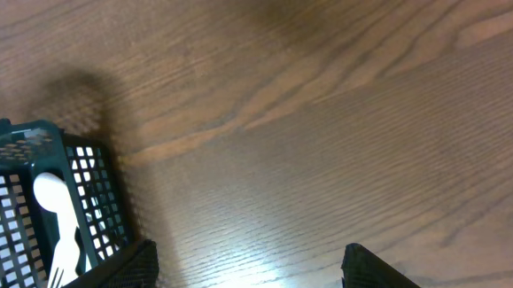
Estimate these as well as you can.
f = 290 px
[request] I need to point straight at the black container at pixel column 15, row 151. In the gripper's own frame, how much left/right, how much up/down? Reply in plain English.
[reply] Go 0.231 metres to the left and 0.040 metres down.
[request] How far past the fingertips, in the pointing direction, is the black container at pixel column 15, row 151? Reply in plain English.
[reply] Approximately 0.185 metres.
